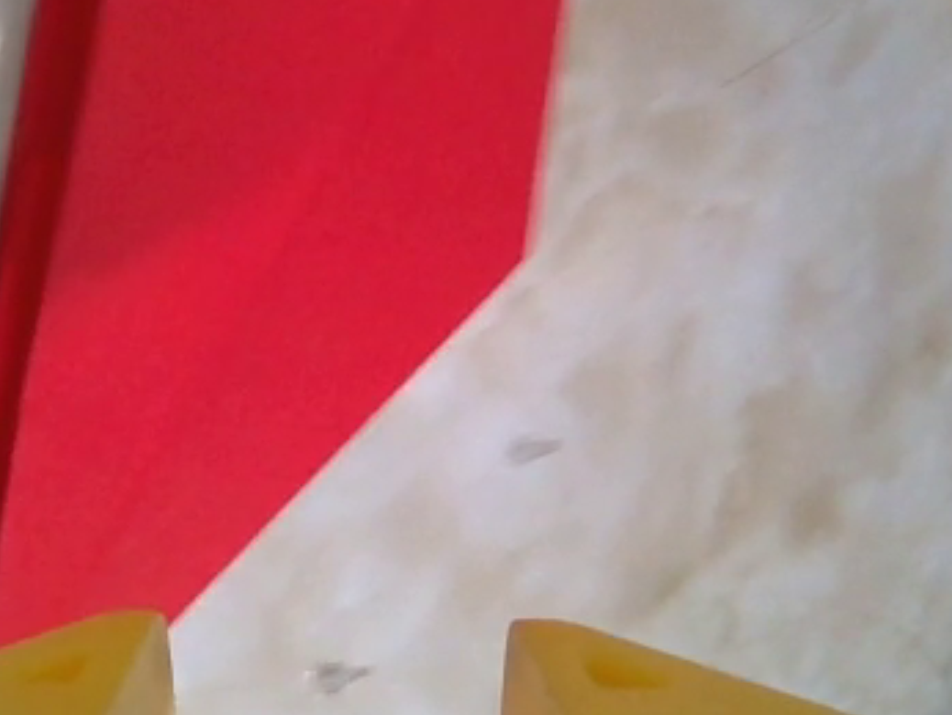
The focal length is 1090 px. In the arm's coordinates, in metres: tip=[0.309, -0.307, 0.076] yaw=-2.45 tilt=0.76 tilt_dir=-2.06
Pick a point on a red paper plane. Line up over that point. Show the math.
Red paper plane: pixel (295, 75)
Where the gripper would land: (34, 477)
Offset right in the picture ≈ 0.041 m
Offset up in the picture ≈ 0.050 m
Picture right, in the arm's axes = (cos(yaw), sin(yaw)) = (cos(-2.45), sin(-2.45)) = (-0.770, -0.638)
Picture up, in the arm's axes = (-sin(yaw), cos(yaw)) = (0.638, -0.770)
Move = offset right × picture right + offset up × picture up = 0.041 × (-0.770, -0.638) + 0.050 × (0.638, -0.770) = (0.000, -0.065) m
New position = tip + move = (0.309, -0.307) + (0.000, -0.065) = (0.309, -0.372) m
Distance to move = √(0.000² + (-0.065)²) = 0.065 m
Lined up to begin with (within 0.02 m)? 0.065 ≥ 0.02, so no
